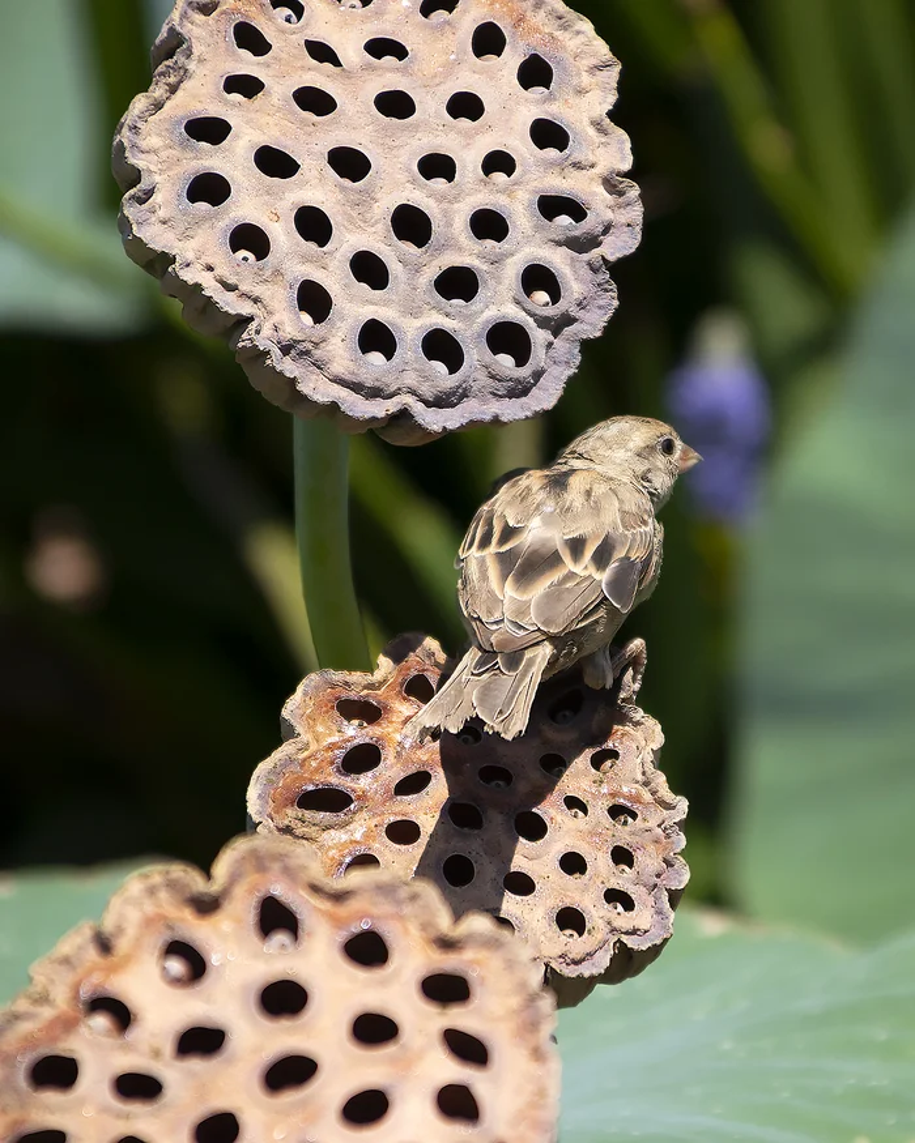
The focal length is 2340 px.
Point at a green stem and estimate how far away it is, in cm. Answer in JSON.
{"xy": [327, 542], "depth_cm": 74.8}
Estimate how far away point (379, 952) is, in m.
0.62
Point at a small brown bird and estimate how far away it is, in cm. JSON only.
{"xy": [557, 571], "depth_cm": 77.0}
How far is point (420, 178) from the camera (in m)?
0.71
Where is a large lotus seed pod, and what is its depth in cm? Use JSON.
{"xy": [488, 810], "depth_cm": 70.3}
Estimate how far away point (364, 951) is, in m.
0.62
